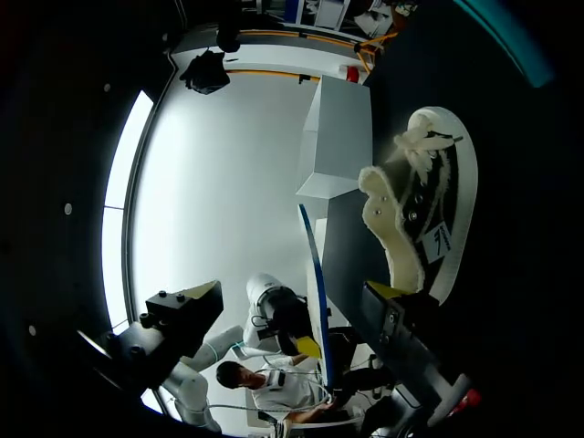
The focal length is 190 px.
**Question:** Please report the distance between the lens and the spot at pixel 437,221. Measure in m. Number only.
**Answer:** 0.15

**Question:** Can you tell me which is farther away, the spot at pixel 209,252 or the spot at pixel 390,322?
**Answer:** spot at pixel 209,252

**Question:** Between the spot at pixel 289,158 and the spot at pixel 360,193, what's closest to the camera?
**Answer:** spot at pixel 360,193

